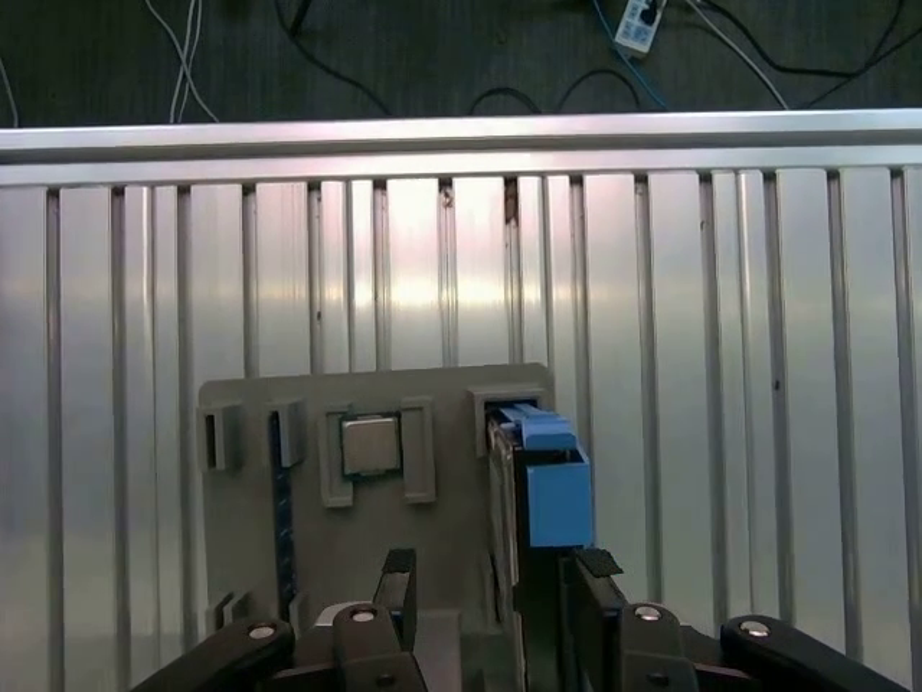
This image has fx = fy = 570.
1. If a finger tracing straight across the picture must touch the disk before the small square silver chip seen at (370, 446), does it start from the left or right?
right
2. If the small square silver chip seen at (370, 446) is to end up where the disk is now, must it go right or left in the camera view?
right
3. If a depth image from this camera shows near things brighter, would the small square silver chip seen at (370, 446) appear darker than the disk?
yes
